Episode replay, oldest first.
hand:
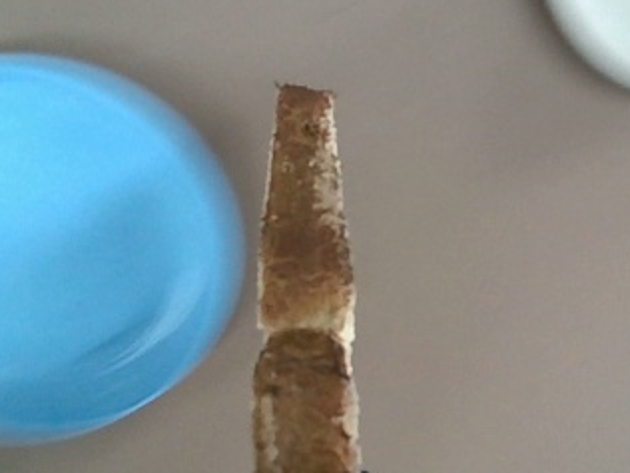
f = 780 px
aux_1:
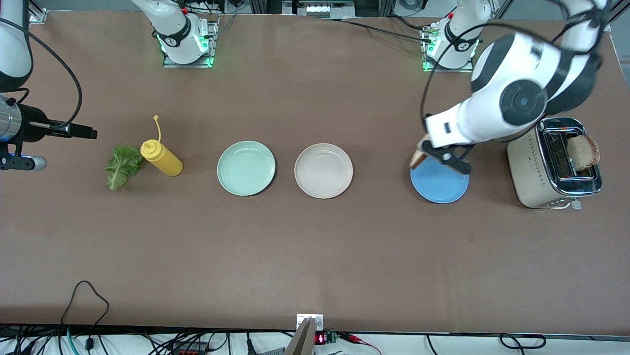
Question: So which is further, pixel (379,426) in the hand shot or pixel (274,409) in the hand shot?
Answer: pixel (379,426) in the hand shot

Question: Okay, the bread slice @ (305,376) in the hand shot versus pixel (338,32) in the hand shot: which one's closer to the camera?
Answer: bread slice @ (305,376) in the hand shot

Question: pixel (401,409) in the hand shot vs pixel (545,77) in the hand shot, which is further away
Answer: pixel (401,409) in the hand shot

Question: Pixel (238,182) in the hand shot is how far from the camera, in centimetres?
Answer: 41.2

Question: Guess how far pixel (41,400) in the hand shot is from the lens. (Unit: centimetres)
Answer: 42.9

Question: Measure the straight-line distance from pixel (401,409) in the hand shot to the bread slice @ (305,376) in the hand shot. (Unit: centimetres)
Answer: 36.8

